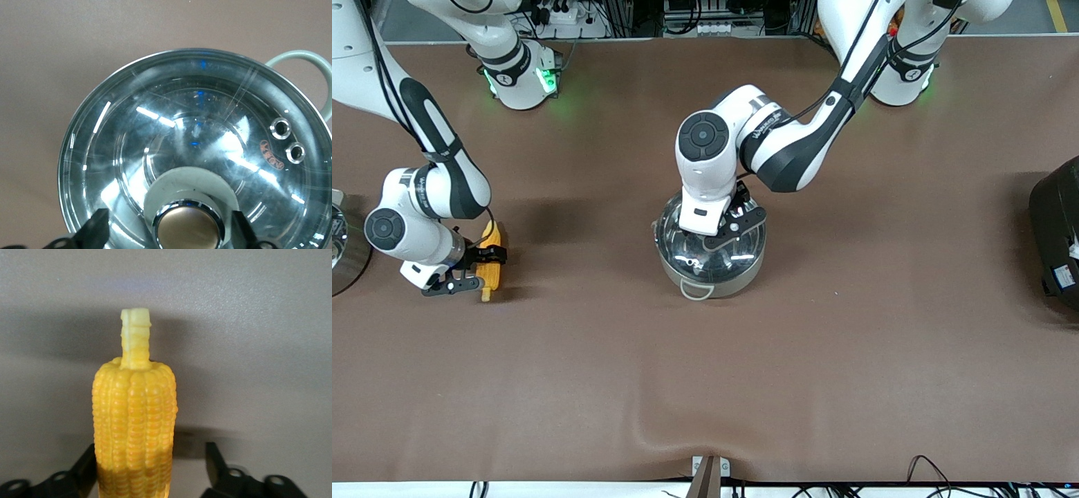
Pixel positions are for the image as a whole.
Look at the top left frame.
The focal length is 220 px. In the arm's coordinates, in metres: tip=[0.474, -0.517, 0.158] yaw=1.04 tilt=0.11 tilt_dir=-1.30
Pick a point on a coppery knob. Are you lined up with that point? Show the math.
Coppery knob: at (190, 232)
Where the gripper would land: (170, 223)
Error right in the picture ≈ 0.016 m
Error up in the picture ≈ 0.005 m (measured in the arm's xy plane; from this camera angle, the point appears below the landing spot)
Picture right, in the arm's axes = (cos(yaw), sin(yaw)) = (cos(1.04), sin(1.04)) = (0.506, 0.862)
Picture up, in the arm's axes = (-sin(yaw), cos(yaw)) = (-0.862, 0.506)
Move = error right × picture right + error up × picture up = 0.016 × (0.506, 0.862) + 0.005 × (-0.862, 0.506) = (0.004, 0.016) m
Goal = tip + move = (0.474, -0.517) + (0.004, 0.016) = (0.478, -0.501) m
Length of the move = √(0.004² + 0.016²) = 0.016 m
Lined up (within 0.02 m)? 0.016 < 0.02, so yes
